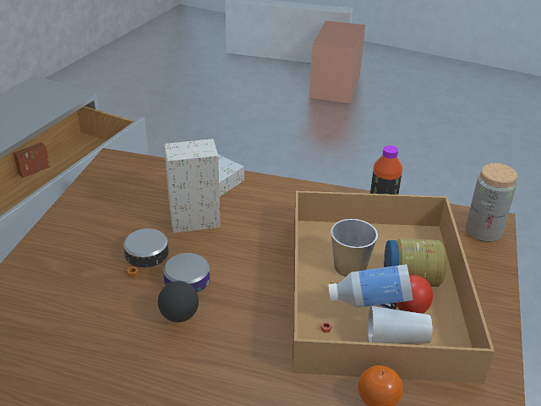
Relative to the camera, the jar @ (491, 202) sits at a depth of one hundred twenty-eight centimetres.
Relative to the camera, point (321, 178) sits at a depth of two hundred ninety-five centimetres.
Relative to the camera, the box @ (193, 184) sits at a depth of one hundred twenty-nine centimetres.
